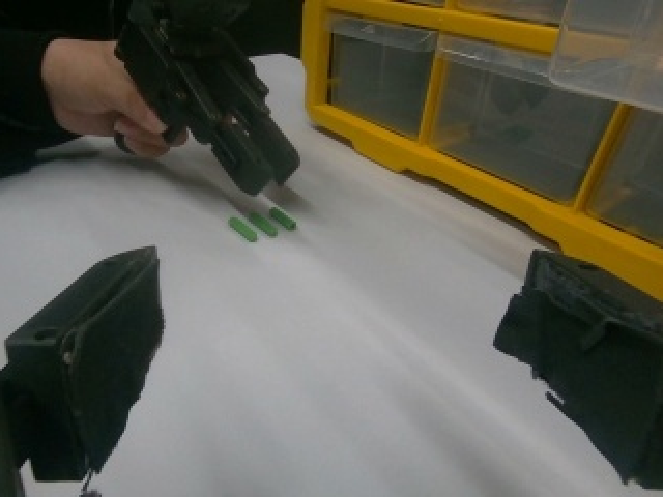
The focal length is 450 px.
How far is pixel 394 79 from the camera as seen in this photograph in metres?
0.359

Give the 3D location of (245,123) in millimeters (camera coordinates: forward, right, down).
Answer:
(293, -57, -83)

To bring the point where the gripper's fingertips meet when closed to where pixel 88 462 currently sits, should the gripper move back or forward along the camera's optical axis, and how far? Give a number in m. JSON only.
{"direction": "back", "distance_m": 0.046}

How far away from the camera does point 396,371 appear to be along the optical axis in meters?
0.205

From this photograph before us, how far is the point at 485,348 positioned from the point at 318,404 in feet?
0.285

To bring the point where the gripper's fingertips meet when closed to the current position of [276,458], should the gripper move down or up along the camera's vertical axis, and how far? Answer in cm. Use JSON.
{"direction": "down", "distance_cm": 7.2}

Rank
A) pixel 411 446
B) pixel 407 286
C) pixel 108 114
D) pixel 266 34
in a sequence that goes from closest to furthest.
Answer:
pixel 411 446, pixel 407 286, pixel 108 114, pixel 266 34

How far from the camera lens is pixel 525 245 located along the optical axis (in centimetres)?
29.6

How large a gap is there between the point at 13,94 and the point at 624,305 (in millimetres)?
378

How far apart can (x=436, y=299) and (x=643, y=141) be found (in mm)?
135

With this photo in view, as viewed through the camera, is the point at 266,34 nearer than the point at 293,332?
No

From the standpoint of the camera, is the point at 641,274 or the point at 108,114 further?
the point at 108,114

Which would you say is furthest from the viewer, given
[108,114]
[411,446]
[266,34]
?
[266,34]

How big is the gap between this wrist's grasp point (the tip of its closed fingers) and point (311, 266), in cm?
15.2

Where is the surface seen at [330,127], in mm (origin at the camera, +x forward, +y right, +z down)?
(417, -2, -112)

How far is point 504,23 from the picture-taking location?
0.898 ft

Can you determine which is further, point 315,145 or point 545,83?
point 315,145

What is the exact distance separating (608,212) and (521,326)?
21.2cm

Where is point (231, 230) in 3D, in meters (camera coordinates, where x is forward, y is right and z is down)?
(0.288, -0.065, -0.011)

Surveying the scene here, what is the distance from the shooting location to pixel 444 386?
7.87 inches

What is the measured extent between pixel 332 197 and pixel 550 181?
0.141 metres

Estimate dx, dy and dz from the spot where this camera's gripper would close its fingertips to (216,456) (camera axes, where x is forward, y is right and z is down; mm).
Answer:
(52, -42, 72)

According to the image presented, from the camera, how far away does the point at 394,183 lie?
35.5cm

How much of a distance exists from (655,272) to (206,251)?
9.71 inches

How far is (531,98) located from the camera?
284 millimetres

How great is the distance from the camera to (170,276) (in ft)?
0.811

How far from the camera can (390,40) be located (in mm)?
333
